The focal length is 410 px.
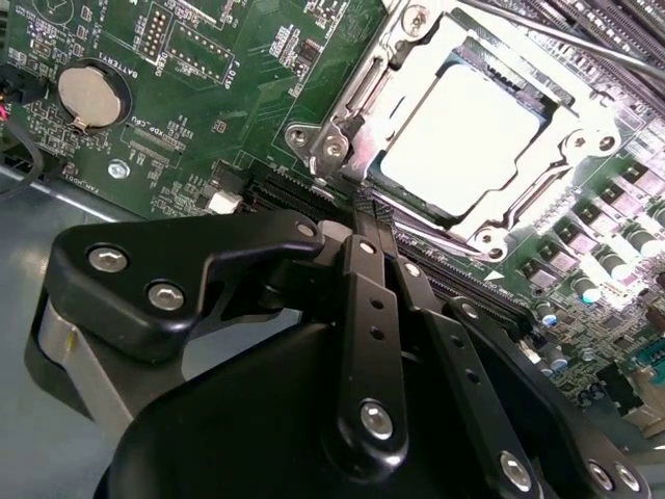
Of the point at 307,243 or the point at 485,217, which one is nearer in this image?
the point at 307,243

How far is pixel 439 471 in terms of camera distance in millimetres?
67

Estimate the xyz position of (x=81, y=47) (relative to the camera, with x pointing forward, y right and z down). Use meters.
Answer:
(0.132, -0.081, -0.065)

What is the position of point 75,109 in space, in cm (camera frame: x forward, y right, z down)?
(13.7, -8.6, -4.6)

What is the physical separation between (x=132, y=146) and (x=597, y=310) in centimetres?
21.0

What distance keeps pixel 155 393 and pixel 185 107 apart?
106mm

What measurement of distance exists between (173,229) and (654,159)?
0.17 metres

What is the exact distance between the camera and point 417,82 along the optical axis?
129mm

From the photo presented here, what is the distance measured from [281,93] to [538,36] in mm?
82

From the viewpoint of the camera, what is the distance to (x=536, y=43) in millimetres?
126

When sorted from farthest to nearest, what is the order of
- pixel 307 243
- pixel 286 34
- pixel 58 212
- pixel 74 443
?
pixel 74 443, pixel 58 212, pixel 286 34, pixel 307 243

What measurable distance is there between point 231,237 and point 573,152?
12.0 centimetres

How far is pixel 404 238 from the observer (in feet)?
0.55

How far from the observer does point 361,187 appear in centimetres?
15.3

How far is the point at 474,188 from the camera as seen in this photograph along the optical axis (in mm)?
148

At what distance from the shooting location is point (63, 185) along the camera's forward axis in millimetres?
157

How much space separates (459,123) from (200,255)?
9.5cm

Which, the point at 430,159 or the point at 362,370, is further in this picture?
the point at 430,159

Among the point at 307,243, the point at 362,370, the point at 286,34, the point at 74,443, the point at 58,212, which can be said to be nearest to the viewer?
the point at 362,370

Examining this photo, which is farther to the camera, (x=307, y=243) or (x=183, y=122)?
(x=183, y=122)

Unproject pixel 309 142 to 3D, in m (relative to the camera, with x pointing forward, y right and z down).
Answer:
(0.147, -0.008, -0.037)

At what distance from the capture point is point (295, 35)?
0.13 m

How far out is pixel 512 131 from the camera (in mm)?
136
